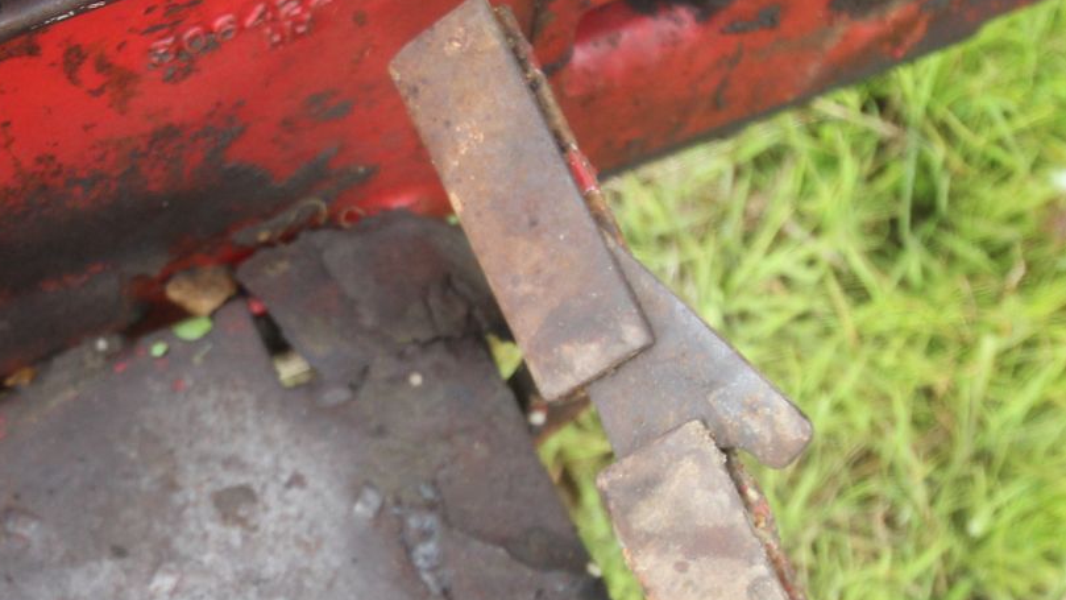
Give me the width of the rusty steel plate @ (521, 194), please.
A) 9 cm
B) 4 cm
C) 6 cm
B)
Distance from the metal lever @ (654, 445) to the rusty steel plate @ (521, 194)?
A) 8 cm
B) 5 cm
A)
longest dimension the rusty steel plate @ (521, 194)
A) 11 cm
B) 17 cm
A)
